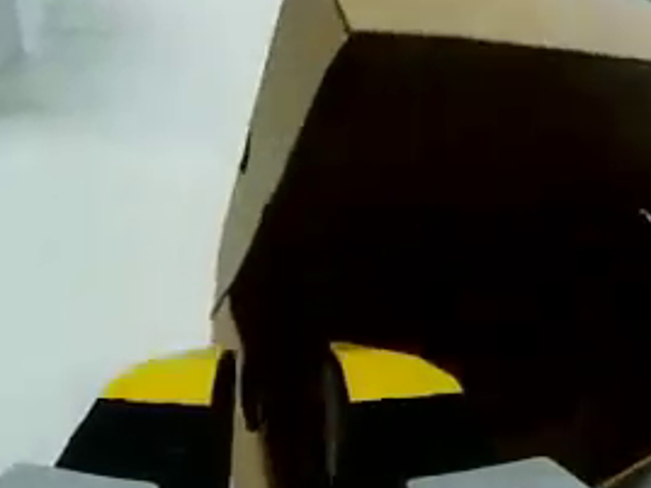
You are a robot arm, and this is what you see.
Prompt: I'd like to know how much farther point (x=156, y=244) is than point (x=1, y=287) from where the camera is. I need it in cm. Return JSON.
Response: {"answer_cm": 6.0}

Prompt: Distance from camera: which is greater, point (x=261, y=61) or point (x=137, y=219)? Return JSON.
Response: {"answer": "point (x=261, y=61)"}

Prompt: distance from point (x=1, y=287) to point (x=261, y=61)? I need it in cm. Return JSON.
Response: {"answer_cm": 39.0}

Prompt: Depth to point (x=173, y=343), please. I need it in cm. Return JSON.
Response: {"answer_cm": 28.8}

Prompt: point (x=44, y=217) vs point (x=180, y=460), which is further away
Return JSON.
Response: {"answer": "point (x=44, y=217)"}

